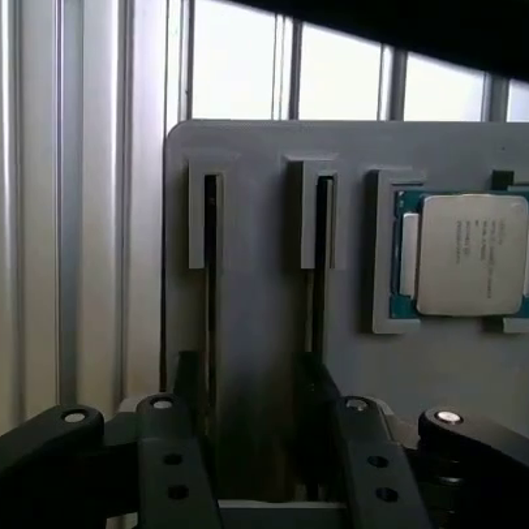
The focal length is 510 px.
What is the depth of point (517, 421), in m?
0.198
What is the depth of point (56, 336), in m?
0.197
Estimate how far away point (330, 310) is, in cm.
19.2
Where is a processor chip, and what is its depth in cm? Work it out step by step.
Pixel: (474, 233)
Opposite edges: (471, 194), (471, 315)
Apparent size = 315 - 194 = 121 px
True size ~ 4.3 cm
Distance from the camera = focal length * true size / apparent size = 510 * 4.3 / 121 = 18.1 cm
